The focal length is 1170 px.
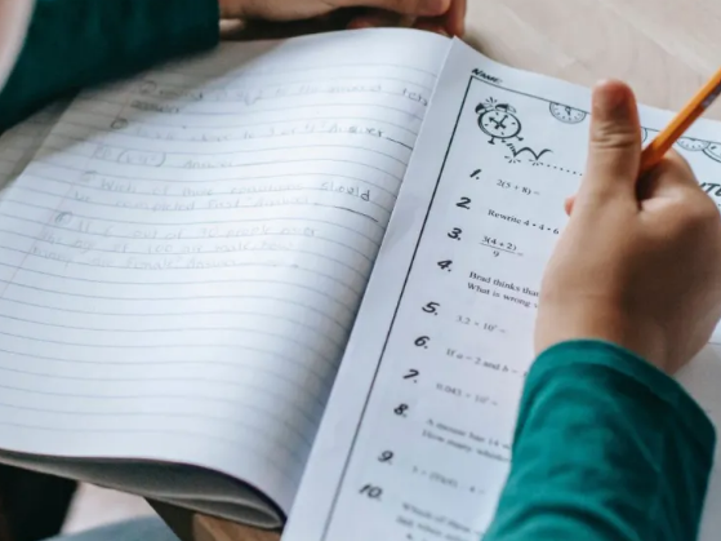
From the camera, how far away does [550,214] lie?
0.52 metres

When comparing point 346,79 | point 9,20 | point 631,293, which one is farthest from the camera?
point 346,79

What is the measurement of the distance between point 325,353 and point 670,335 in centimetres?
13

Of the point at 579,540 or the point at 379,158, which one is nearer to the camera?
the point at 579,540

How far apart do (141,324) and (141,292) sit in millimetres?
19

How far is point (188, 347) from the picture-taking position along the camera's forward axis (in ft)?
1.53

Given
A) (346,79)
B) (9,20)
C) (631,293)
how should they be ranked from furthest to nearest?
1. (346,79)
2. (631,293)
3. (9,20)

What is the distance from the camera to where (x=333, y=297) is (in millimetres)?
481

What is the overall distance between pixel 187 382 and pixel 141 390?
19mm

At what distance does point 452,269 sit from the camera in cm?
50

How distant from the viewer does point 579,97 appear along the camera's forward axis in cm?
57

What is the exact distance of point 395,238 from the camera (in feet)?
1.65

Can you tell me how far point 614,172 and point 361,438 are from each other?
16 centimetres

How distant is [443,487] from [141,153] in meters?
0.24

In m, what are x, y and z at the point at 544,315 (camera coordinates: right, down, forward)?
(0.07, 0.02, 0.46)

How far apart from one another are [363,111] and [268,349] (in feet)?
0.48

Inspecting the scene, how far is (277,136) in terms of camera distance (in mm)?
558

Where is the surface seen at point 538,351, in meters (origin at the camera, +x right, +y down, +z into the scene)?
(0.07, 0.03, 0.46)

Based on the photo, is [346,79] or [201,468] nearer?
[201,468]

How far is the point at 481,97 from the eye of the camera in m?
0.56

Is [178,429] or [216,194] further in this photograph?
[216,194]

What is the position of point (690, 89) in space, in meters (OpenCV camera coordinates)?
(0.16, -0.09, 0.60)

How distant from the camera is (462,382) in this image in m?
0.46
